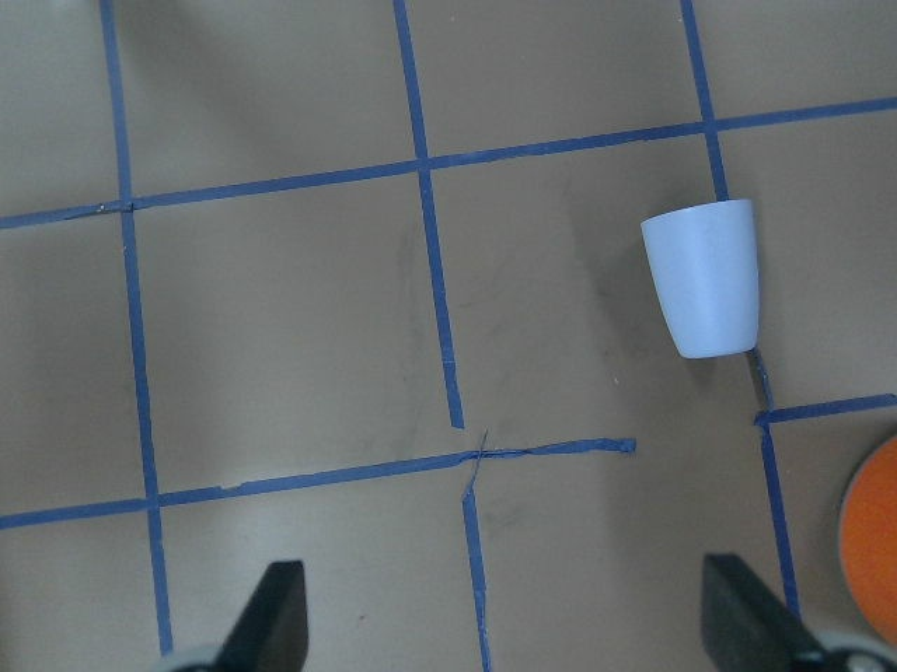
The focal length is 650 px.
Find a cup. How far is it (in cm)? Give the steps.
Pixel: (702, 245)
Endpoints: (695, 206), (716, 356)
Span in the image = √((716 - 695)² + (356 - 206)²) = 151 px
Physical span ≈ 10.7 cm
Depth = focal length × physical span / span in the image = 650 × 10.7 / 151 = 46.1 cm
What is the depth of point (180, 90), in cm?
53.3
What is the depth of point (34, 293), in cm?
52.0
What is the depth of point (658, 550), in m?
0.503
